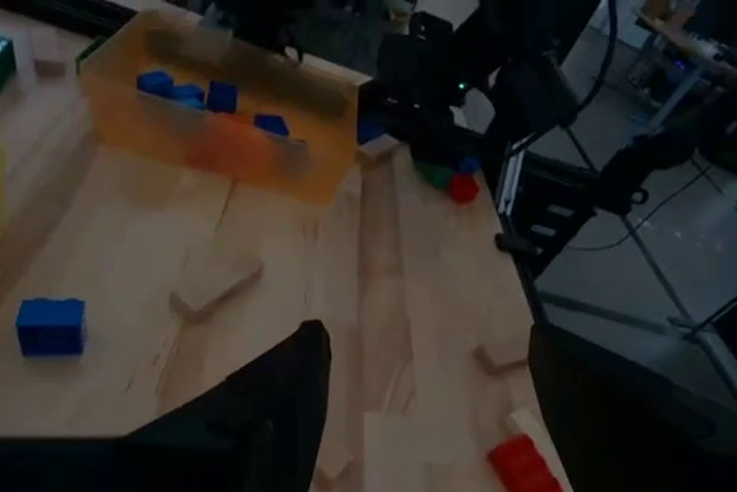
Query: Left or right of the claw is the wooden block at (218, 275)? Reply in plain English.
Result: Left, as far as I can tell.
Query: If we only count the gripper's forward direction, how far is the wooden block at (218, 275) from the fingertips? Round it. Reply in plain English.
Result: 10 inches from the fingertips.
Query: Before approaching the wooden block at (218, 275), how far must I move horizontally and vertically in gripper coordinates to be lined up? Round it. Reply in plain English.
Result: Move the gripper 6 inches left and 3 inches down.
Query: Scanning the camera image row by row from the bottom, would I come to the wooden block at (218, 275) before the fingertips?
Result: No.
